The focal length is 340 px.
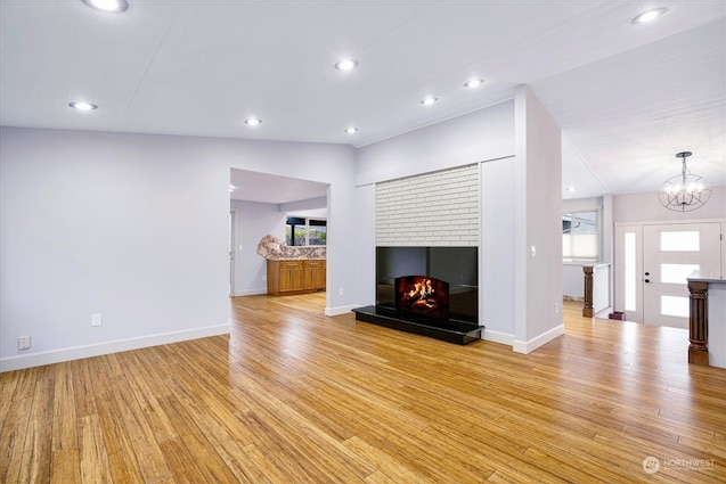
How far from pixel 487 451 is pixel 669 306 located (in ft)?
24.1

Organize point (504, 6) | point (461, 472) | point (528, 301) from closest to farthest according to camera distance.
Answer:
point (461, 472) < point (504, 6) < point (528, 301)

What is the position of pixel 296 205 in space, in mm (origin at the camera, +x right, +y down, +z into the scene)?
(-1634, -899, 8442)

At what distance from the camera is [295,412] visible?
7.89 feet

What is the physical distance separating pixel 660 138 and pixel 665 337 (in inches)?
105

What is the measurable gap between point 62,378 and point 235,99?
300 centimetres

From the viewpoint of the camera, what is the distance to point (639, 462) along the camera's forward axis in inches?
72.6

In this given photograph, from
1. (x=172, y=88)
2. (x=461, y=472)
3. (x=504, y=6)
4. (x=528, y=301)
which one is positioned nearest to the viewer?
(x=461, y=472)

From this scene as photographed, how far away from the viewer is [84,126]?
11.7ft

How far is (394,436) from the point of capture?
2.10 metres

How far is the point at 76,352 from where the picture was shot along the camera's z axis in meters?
3.59

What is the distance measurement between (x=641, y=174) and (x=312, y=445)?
23.8ft

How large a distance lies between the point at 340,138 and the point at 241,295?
484cm

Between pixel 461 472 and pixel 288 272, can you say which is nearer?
pixel 461 472

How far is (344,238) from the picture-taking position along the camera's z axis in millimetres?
5726

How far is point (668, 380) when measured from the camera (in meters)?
2.96

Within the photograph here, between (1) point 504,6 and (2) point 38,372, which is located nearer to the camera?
(1) point 504,6

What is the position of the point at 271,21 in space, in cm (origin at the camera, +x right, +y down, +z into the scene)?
(-58, -140, 216)

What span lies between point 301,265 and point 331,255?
2.97 meters

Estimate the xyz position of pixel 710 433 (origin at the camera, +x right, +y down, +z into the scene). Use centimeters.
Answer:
(216, 119, 213)

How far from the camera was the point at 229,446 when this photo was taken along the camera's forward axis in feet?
6.56

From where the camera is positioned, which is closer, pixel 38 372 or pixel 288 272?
pixel 38 372

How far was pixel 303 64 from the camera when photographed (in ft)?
9.00
